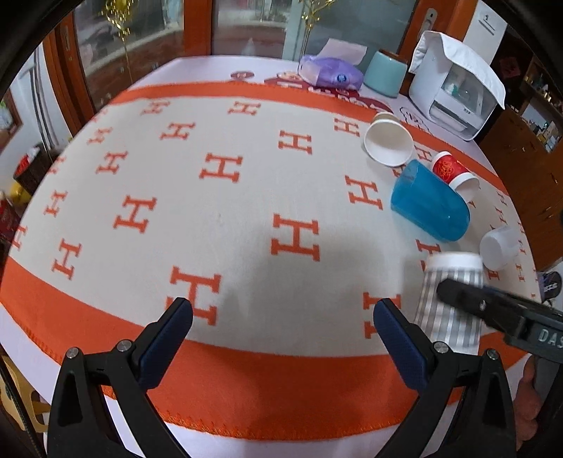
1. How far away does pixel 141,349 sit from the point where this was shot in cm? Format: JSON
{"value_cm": 6.3}
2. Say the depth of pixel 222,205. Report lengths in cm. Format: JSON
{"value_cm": 21.2}
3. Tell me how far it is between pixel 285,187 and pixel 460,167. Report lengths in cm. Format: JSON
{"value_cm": 28.1}
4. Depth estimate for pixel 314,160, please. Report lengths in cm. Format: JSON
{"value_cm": 26.3}
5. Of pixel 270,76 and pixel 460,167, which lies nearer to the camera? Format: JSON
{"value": "pixel 460,167"}
